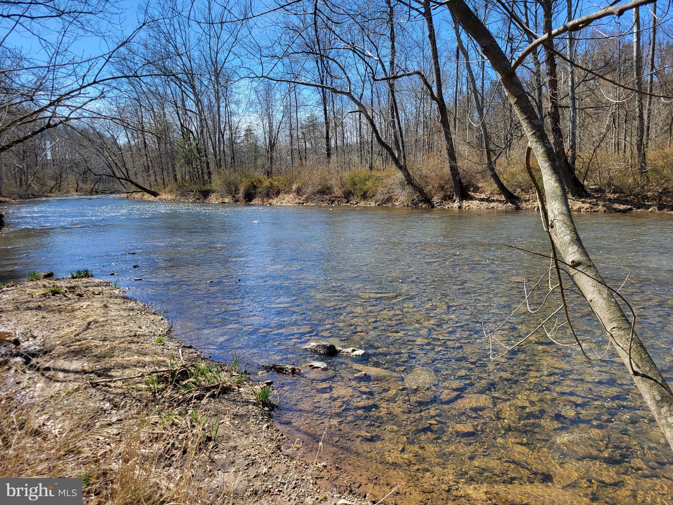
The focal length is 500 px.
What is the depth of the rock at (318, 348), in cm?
567.5
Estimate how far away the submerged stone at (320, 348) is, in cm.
567.5
